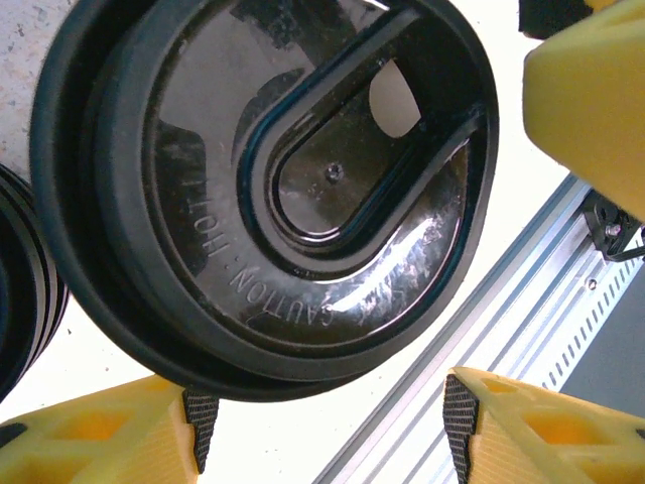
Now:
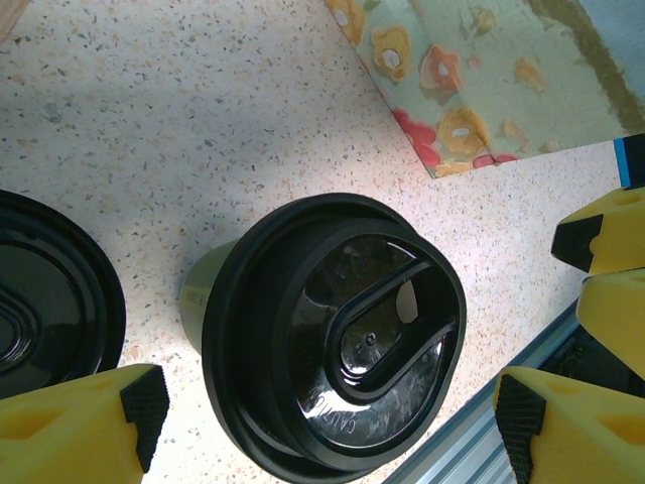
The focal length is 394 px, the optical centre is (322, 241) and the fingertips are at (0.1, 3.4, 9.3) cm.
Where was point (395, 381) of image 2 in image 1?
[390, 232]
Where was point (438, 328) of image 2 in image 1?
[451, 131]
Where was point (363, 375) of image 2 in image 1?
[334, 234]
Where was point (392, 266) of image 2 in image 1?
[342, 33]
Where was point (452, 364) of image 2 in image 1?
[484, 185]
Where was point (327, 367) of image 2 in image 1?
[255, 235]
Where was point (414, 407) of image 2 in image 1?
[432, 263]
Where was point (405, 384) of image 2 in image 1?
[410, 232]
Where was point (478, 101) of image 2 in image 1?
out of view
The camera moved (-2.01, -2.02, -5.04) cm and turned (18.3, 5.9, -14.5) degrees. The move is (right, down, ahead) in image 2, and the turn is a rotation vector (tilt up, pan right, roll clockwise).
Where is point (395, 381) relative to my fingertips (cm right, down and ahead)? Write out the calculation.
Same point in image 1: (390, 232)
Lens distortion: small
With the camera's turn undone = (390, 232) rotated by (-18.3, -5.9, 14.5) degrees = (335, 373)
Disparity in x = 335 - 395 = -60 px
Pixels from centre = 335 - 322 = 13 px
Depth = (focal length * move right - pixels from centre * move ahead) / disparity = (394 * (-2.01) - 13 * (-5.04)) / (-60) = (-791.94 - (-65.52)) / (-60) = -726.42 / (-60) = 12.1 cm
Right of the camera = (x - centre x) * depth / focal length = (395 - 322) * 12.1 / 394 = 2.2 cm
Down from the camera = (y - centre y) * depth / focal length = (381 - 241) * 12.1 / 394 = 4.3 cm
From the fingertips = (right, down, depth) - fingertips = (2.2, 4.3, 12.1) - (0.1, 3.4, 9.3) = (2.1, 0.9, 2.8) cm
Would closing now pinch that exact spot? no
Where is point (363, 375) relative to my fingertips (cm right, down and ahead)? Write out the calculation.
Same point in image 1: (334, 234)
Lens distortion: small
With the camera's turn undone = (334, 234) rotated by (-18.3, -5.9, 14.5) degrees = (278, 361)
Disparity in x = 278 - 363 = -85 px
Pixels from centre = 278 - 322 = -44 px
Depth = (focal length * move right - pixels from centre * move ahead) / disparity = (394 * (-2.01) - (-44) * (-5.04)) / (-85) = (-791.94 - 221.76) / (-85) = -1013.7 / (-85) = 11.9 cm
Right of the camera = (x - centre x) * depth / focal length = (363 - 322) * 11.9 / 394 = 1.2 cm
Down from the camera = (y - centre y) * depth / focal length = (375 - 241) * 11.9 / 394 = 4.0 cm
From the fingertips = (right, down, depth) - fingertips = (1.2, 4.0, 11.9) - (0.1, 3.4, 9.3) = (1.1, 0.6, 2.6) cm
Would closing now pinch that exact spot? no
